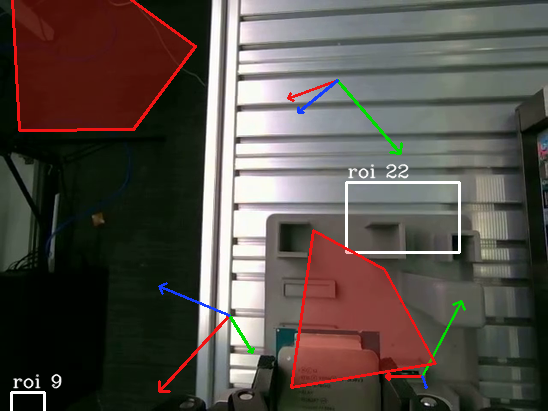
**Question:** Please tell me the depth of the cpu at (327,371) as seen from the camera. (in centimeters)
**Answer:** 15.7cm

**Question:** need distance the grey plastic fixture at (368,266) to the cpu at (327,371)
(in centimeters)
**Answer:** 22.4cm

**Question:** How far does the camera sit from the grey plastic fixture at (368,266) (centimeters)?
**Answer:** 36.7cm

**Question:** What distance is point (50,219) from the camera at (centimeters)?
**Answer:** 129.5cm

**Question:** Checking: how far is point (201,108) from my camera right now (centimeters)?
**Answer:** 133.9cm

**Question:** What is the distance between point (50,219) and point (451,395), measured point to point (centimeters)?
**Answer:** 142.5cm

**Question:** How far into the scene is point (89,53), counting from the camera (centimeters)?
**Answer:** 141.3cm

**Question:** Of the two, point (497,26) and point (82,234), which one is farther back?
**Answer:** Point (82,234)

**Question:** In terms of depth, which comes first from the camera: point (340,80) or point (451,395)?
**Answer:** Point (451,395)

